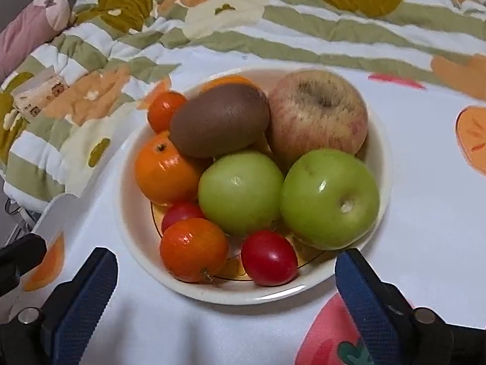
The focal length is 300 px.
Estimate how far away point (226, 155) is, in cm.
18.2
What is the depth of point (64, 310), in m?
0.07
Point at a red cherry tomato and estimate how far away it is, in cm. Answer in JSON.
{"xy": [269, 257], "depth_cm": 15.2}
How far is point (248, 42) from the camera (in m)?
0.67
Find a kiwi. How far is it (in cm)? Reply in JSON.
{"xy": [220, 120], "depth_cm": 17.1}
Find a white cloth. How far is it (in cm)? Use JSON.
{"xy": [445, 252], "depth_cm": 15.9}
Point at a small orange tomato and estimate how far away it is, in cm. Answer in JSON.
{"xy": [193, 249], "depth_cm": 15.8}
